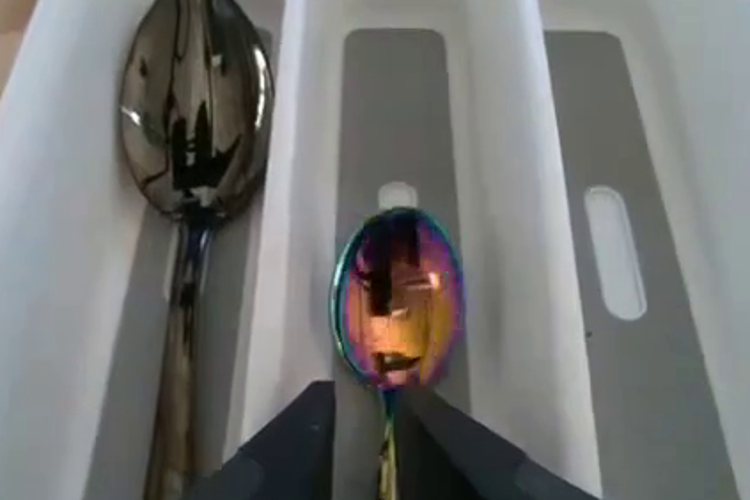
<question>To group a napkin with the dark spoon located at (194, 119), which side of the photo, left or right, should it be placed on?</question>
<answer>left</answer>
<question>For someone standing behind the camera and facing the same way, is the dark spoon located at (194, 119) to their right or left of the iridescent spoon located at (399, 320)?</question>
<answer>left</answer>
<question>Starting a slow downward pan at the top of the picture, which would a viewer see before the other: the dark spoon located at (194, 119) or the iridescent spoon located at (399, 320)?</question>
<answer>the dark spoon</answer>
